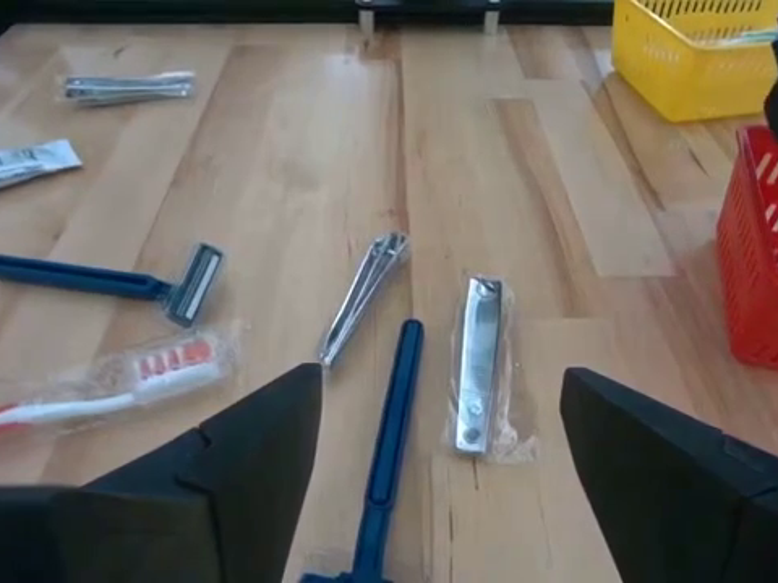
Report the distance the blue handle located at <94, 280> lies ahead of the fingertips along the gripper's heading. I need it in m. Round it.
0.13 m

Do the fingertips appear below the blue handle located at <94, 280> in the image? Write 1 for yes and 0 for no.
1

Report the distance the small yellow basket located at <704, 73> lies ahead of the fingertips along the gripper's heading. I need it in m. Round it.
0.25 m

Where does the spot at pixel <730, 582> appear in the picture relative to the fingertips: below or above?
below

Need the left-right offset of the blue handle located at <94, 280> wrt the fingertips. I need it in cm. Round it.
left: 15 cm

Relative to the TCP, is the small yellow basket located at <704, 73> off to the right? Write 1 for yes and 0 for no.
1

